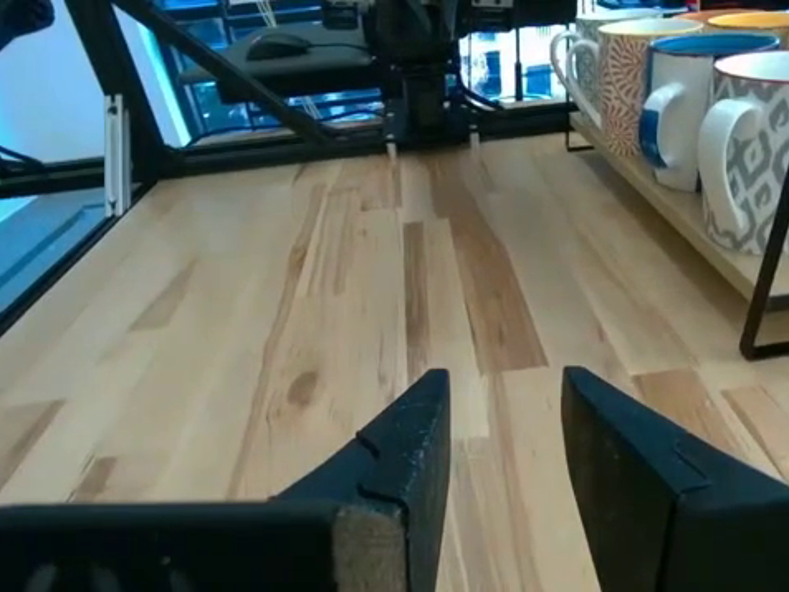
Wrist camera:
[request] What two moves in the plane perpendicular to the gripper's axis would put the TCP in line with the mug at column 685, row 57? Tell me briefly.
[reply] Shift it 14.0 centimeters right and 8.1 centimeters up.
[request] If the gripper moves 55 centimeters in the direction it points, is it still short of the mug at column 685, row 57, or not? Reply YES or NO.
[reply] NO
